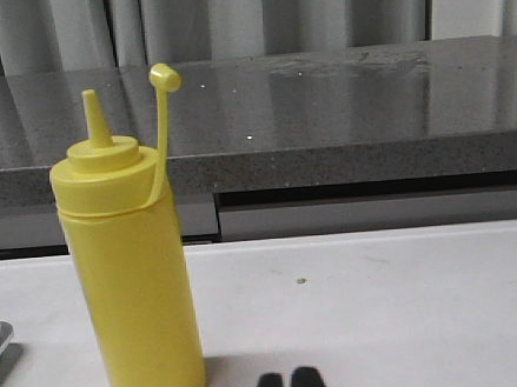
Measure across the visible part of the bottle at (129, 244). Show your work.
Actual span ≈ 6.0 cm
Edges: (68, 250), (180, 240)
Apparent span = √((180 − 68)² + (250 − 240)²) = 112 px
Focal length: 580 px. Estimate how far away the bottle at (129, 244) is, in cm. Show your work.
Depth = focal length × actual span ÷ apparent span = 580 × 6.0 ÷ 112 = 31.1 cm
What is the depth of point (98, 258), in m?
0.293
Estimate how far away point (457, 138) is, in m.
0.541
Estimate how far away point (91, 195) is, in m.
0.286
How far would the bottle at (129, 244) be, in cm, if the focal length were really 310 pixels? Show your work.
Depth = focal length × actual span ÷ apparent span = 310 × 6.0 ÷ 112 = 16.6 cm
